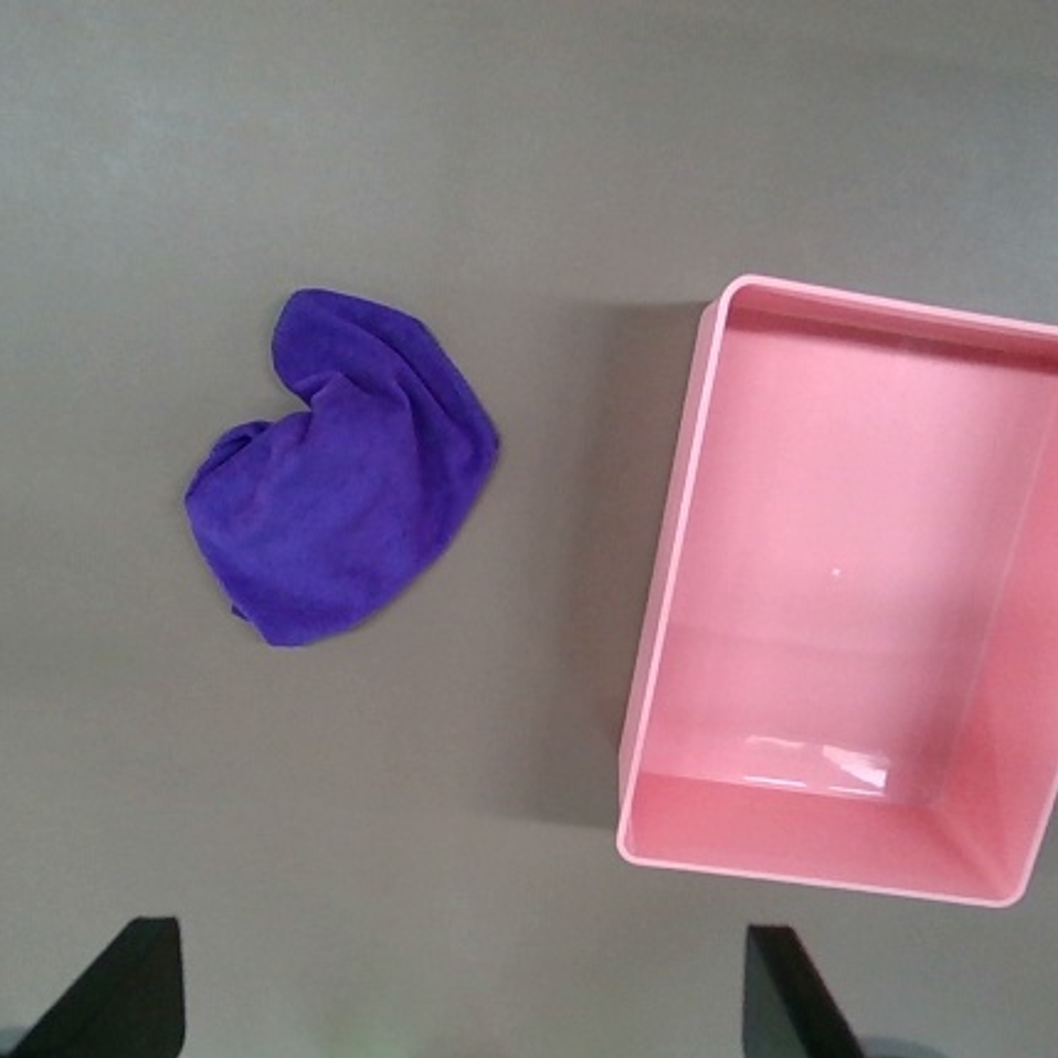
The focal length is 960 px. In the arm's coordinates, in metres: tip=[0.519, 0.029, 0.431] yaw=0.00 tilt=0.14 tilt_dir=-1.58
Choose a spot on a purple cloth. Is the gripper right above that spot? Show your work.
Purple cloth: pixel (319, 506)
Spot straight below the gripper: (511, 512)
Error right in the image ≈ -0.110 m
Error up in the image ≈ 0.011 m
Image right, in the arm's axes = (cos(yaw), sin(yaw)) = (cos(0.00), sin(0.00)) = (1.000, 0.000)
Image up, in the arm's axes = (-sin(yaw), cos(yaw)) = (0.000, 1.000)
Move = error right · image right + error up · image up = -0.110 · (1.000, 0.000) + 0.011 · (0.000, 1.000) = (-0.110, 0.011) m
New position = tip + move = (0.519, 0.029) + (-0.110, 0.011) = (0.409, 0.040) m
Length of the move = √((-0.110)² + 0.011²) = 0.111 m
Lined up (within 0.02 m)? 0.111 ≥ 0.02, so no
